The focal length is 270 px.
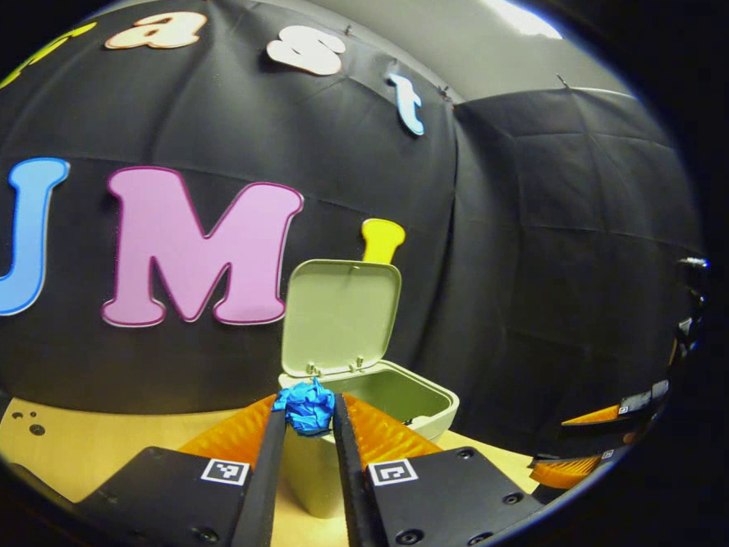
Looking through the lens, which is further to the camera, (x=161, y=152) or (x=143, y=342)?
(x=143, y=342)

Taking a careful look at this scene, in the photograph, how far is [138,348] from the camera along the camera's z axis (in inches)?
12.34

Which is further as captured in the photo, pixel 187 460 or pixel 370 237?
pixel 370 237

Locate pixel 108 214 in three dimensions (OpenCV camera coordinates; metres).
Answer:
(-0.374, -0.110, 0.244)

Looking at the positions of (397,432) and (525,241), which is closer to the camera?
(397,432)

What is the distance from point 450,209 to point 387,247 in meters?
0.393

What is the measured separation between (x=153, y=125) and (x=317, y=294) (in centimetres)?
42.2

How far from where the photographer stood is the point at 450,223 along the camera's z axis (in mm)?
933

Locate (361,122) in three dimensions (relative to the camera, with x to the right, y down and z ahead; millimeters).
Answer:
(16, -431, 568)

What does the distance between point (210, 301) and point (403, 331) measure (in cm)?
60.6

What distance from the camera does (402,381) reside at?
14.85 inches

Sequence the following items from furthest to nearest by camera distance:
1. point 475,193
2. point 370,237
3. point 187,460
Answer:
point 475,193 > point 370,237 > point 187,460

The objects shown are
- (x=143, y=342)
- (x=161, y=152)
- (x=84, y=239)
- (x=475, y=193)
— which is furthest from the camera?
(x=475, y=193)

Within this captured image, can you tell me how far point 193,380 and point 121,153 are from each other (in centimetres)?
50.4

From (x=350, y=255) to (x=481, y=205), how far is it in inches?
24.61

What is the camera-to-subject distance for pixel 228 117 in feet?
1.145

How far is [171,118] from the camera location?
277 millimetres

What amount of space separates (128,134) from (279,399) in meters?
0.477

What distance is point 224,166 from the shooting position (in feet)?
1.205

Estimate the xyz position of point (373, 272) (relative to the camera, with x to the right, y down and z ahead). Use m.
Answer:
(0.015, -0.002, 0.395)

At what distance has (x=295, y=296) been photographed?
12.92 inches

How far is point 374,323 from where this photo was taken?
0.411m

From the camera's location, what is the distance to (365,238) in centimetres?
62.9
